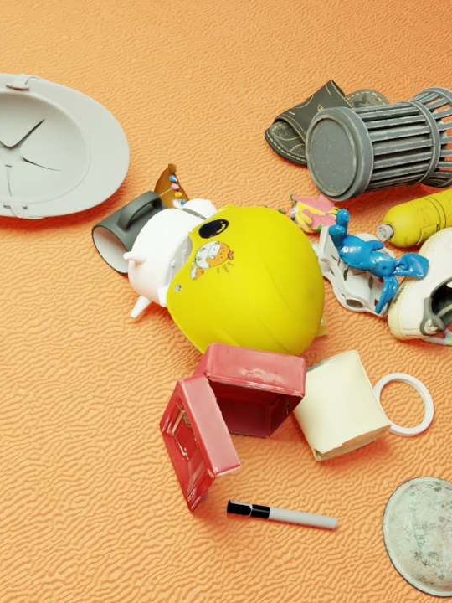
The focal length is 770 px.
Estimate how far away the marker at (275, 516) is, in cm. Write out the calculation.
Edges: (227, 507), (337, 524)
True size across the view ≈ 13.9 cm
Size in the image = √((337 − 227)² + (524 − 507)²) = 111 px
Distance = focal length × true size ÷ size in the image = 770 × 13.9 ÷ 111 = 96.4 cm
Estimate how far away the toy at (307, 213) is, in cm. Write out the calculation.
Edges: (281, 210), (337, 210)
True size across the view ≈ 8.8 cm
Size in the image = 337 − 281 = 56 px
Distance = focal length × true size ÷ size in the image = 770 × 8.8 ÷ 56 = 121.0 cm
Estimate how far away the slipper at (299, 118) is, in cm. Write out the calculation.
Edges: (282, 157), (372, 89)
True size across the view ≈ 18.9 cm
Size in the image = √((372 − 282)² + (157 − 89)²) = 113 px
Distance = focal length × true size ÷ size in the image = 770 × 18.9 ÷ 113 = 128.8 cm
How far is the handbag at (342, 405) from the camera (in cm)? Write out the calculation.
Edges: (316, 363), (357, 448)
True size across the view ≈ 12.5 cm
Size in the image = √((357 − 316)² + (448 − 363)²) = 94 px
Distance = focal length × true size ÷ size in the image = 770 × 12.5 ÷ 94 = 102.4 cm
